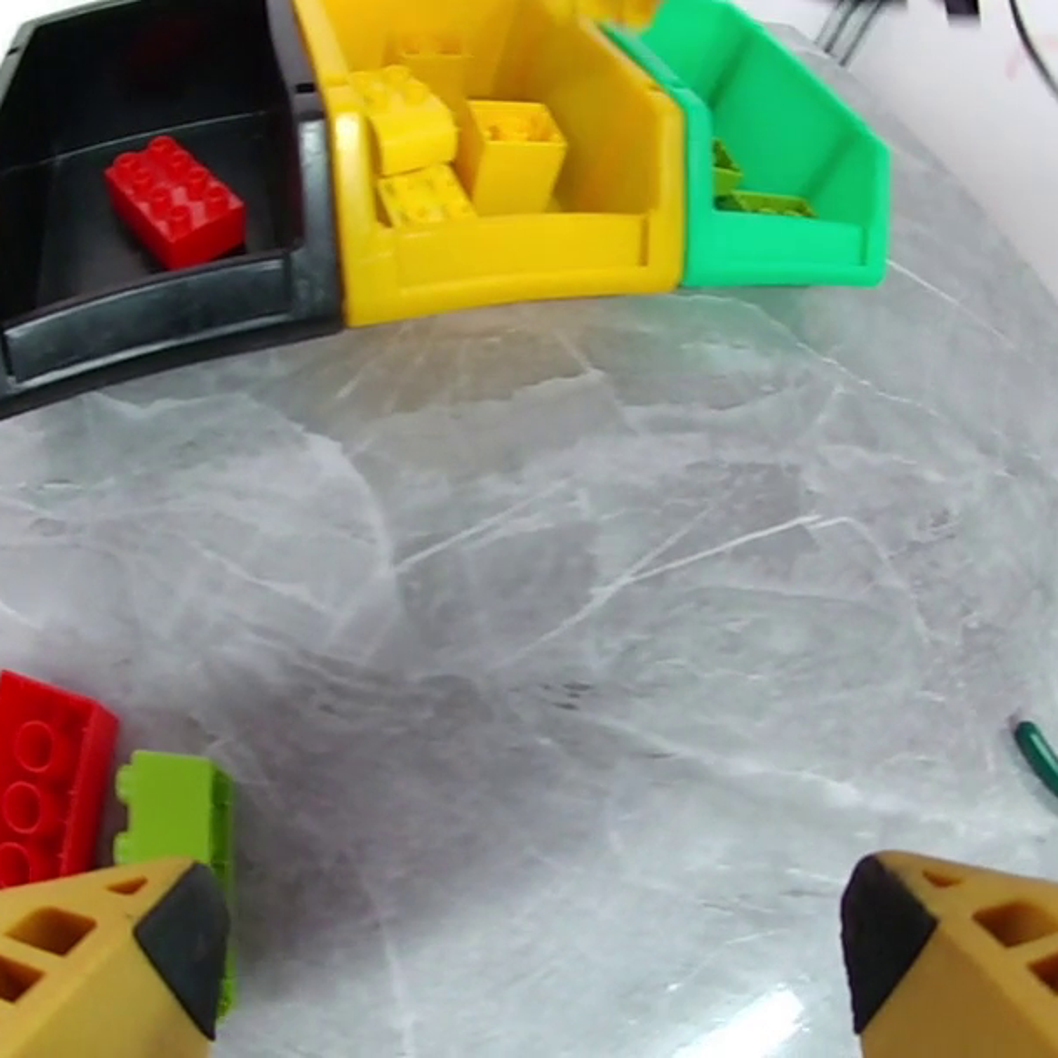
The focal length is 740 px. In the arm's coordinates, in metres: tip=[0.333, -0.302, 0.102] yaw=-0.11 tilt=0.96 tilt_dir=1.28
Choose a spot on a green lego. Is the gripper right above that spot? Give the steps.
Green lego: at (174, 825)
Where the gripper would land: (453, 893)
Offset right in the image: about -0.067 m
Offset up in the image: about 0.010 m
Image right, in the arm's axes = (cos(yaw), sin(yaw)) = (cos(-0.11), sin(-0.11)) = (0.994, -0.110)
Image up, in the arm's axes = (-sin(yaw), cos(yaw)) = (0.110, 0.994)
Move = offset right * image right + offset up * image up = -0.067 * (0.994, -0.110) + 0.010 * (0.110, 0.994) = (-0.065, 0.017) m
Target = tip + move = (0.333, -0.302) + (-0.065, 0.017) = (0.268, -0.285) m
Length of the move = sqrt((-0.065)^2 + 0.017^2) = 0.067 m
Lined up (within 0.02 m)? 0.067 >= 0.02, so no
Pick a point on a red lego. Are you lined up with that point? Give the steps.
Red lego: at (35, 783)
Where the gripper would land: (453, 893)
Offset right in the image: about -0.110 m
Offset up in the image: about 0.013 m
Image right, in the arm's axes = (cos(yaw), sin(yaw)) = (cos(-0.11), sin(-0.11)) = (0.994, -0.110)
Image up, in the arm's axes = (-sin(yaw), cos(yaw)) = (0.110, 0.994)
Move = offset right * image right + offset up * image up = -0.110 * (0.994, -0.110) + 0.013 * (0.110, 0.994) = (-0.108, 0.025) m
Target = tip + move = (0.333, -0.302) + (-0.108, 0.025) = (0.225, -0.277) m
Length of the move = sqrt((-0.108)^2 + 0.025^2) = 0.111 m
Lined up (within 0.02 m)? 0.111 >= 0.02, so no
